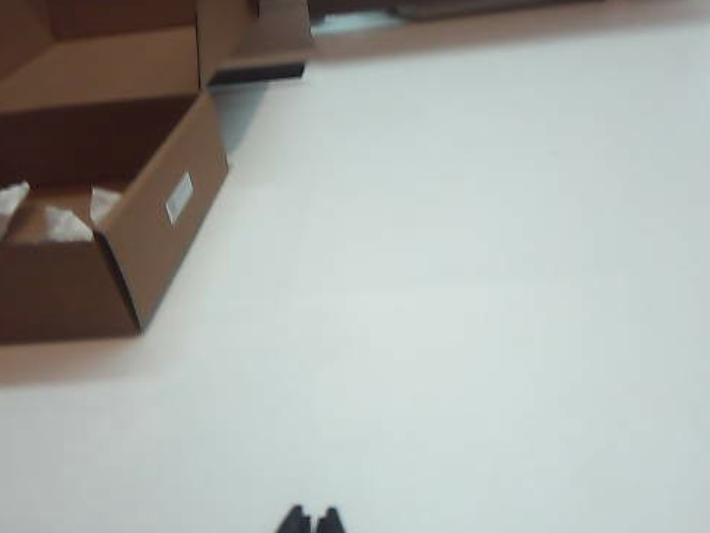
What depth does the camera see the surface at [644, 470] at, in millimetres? Depth: 239 millimetres.
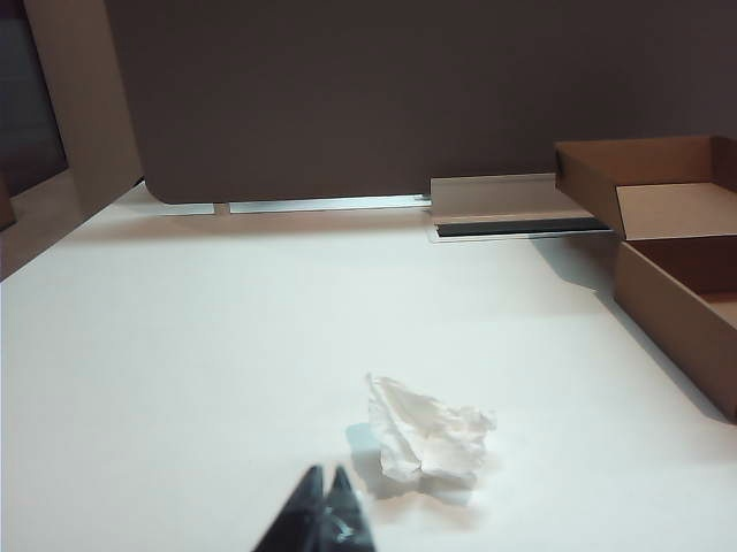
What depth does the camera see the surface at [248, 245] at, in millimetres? Depth: 678 millimetres.
